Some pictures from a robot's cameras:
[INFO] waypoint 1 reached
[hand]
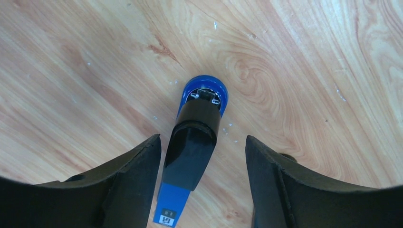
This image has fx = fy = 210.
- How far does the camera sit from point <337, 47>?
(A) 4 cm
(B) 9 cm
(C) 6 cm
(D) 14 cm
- D
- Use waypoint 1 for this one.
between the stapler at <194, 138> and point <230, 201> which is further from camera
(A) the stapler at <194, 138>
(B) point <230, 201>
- B
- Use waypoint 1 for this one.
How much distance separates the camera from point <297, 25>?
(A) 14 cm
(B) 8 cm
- A
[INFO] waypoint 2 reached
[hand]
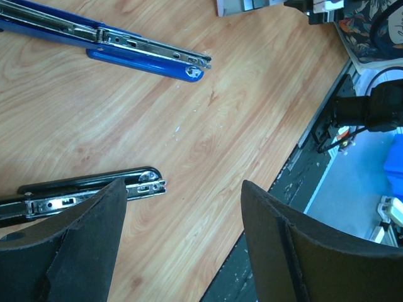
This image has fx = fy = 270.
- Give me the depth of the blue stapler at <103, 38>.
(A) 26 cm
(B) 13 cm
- A
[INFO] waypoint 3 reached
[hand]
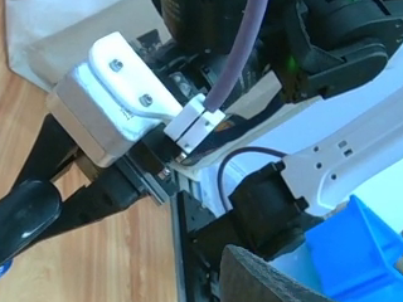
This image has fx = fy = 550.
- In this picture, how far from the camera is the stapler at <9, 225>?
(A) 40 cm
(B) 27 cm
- B
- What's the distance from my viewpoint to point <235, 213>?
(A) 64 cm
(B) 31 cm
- A
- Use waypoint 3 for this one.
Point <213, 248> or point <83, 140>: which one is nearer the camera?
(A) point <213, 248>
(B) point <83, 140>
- B
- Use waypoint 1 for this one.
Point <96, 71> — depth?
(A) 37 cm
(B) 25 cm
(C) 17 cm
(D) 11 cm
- C
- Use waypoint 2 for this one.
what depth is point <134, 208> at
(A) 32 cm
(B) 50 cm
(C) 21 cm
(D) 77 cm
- A
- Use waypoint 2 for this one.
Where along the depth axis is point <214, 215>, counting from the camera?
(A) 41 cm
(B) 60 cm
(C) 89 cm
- A
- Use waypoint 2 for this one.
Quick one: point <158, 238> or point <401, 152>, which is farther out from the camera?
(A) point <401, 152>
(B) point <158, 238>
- A
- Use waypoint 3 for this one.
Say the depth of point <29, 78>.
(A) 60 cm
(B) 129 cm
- A
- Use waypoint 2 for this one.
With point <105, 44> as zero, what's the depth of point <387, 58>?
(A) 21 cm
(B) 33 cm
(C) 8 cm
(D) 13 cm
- B
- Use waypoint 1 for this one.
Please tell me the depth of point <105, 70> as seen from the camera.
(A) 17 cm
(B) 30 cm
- A
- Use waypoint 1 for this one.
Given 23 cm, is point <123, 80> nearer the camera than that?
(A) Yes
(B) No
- A
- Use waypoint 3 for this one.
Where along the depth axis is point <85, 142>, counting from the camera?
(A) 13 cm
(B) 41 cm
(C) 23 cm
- C
